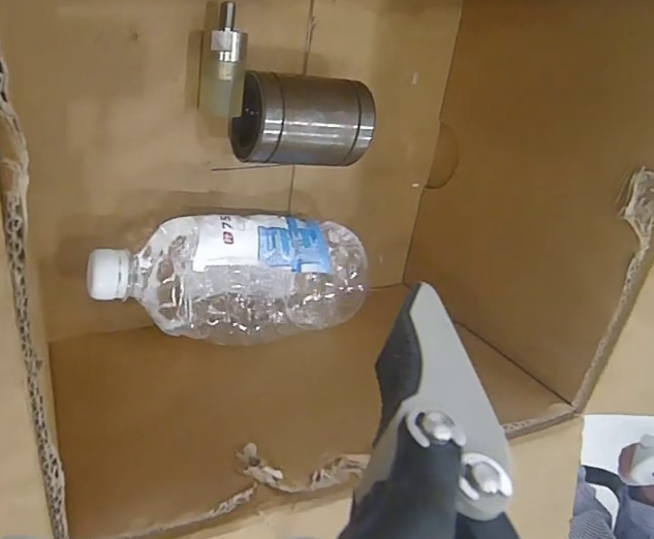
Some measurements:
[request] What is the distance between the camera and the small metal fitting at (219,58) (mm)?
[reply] Around 274mm.
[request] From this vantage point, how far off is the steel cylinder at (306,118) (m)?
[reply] Around 0.278m.
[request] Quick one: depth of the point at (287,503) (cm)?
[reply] The point at (287,503) sits about 24.0cm away.
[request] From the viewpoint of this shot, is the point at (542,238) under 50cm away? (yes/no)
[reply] yes
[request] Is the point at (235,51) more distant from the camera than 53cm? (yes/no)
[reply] no
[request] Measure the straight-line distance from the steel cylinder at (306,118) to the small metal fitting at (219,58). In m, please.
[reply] approx 0.061m
